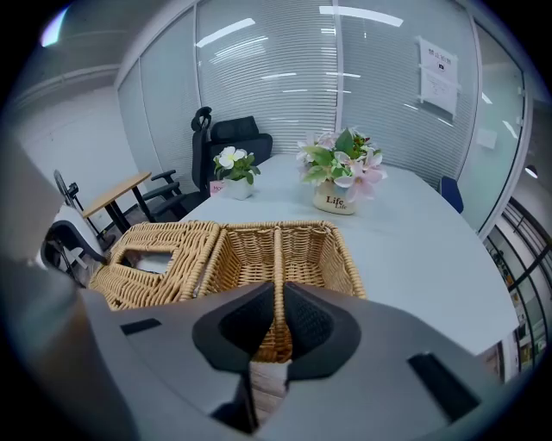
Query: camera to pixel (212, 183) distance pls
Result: 0.740 metres.
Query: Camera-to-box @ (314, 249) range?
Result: 0.160 metres.
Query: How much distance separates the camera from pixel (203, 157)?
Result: 0.778 metres.
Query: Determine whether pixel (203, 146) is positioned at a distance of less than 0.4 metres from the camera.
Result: No.
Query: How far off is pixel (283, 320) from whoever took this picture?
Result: 0.096 metres.
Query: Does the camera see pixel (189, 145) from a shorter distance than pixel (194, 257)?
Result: No.
